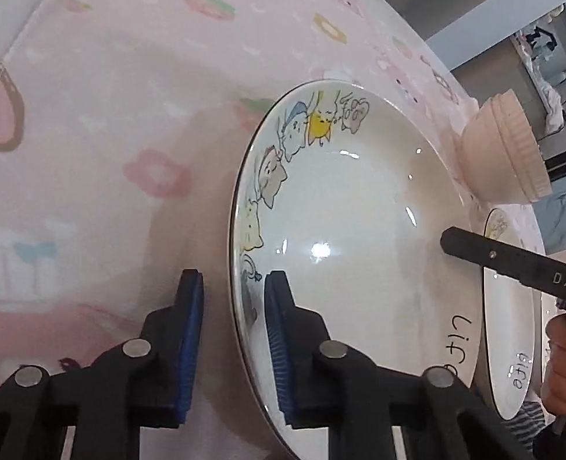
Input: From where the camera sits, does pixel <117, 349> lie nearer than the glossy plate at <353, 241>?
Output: Yes
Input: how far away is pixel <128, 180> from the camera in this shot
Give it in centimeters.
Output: Pixel <128, 180> lies at roughly 12.1 centimeters from the camera.
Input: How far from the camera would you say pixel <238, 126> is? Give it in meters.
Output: Pixel <238, 126> has a depth from the camera of 0.161 meters.
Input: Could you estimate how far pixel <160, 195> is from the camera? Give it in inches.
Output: In this image, the depth of pixel <160, 195> is roughly 5.0 inches.
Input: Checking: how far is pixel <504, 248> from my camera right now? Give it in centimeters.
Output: The range from the camera to pixel <504, 248> is 19.3 centimeters.
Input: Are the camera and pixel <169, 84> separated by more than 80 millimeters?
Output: Yes
